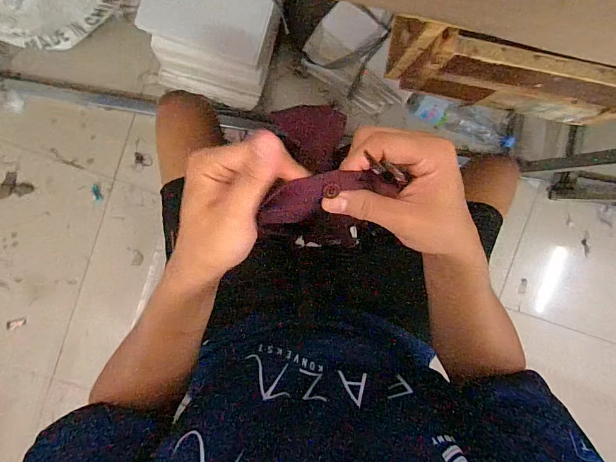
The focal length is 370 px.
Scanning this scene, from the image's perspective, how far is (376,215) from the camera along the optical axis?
0.254 meters

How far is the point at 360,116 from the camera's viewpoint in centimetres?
108.3

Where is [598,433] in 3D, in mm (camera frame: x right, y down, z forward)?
(1037, 720, 1295)

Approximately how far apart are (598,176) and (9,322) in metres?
1.700

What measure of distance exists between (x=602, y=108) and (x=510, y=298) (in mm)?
873

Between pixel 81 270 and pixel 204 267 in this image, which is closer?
pixel 204 267

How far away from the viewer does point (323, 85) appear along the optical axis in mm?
1056

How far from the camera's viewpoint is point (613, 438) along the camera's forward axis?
125.9 cm

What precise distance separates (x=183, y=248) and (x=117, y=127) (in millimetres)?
928

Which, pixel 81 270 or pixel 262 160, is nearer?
pixel 262 160

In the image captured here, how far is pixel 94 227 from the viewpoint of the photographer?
106.4 cm

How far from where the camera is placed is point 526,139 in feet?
3.628

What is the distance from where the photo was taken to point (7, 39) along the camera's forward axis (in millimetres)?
947

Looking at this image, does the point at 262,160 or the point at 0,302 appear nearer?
the point at 262,160

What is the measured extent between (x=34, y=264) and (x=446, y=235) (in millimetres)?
1191

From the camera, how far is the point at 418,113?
3.402 feet

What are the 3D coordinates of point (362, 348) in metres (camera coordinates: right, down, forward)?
(0.069, 0.146, 0.462)

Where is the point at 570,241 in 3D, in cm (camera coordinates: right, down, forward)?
(86.8, 3.4, 119.0)

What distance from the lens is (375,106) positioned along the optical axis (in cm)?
105.1

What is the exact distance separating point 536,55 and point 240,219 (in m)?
0.332

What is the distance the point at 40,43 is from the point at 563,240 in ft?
5.348

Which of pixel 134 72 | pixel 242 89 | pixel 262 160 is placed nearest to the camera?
pixel 262 160

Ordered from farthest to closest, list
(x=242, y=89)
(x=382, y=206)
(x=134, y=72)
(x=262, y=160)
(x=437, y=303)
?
(x=134, y=72) > (x=242, y=89) > (x=437, y=303) > (x=382, y=206) > (x=262, y=160)
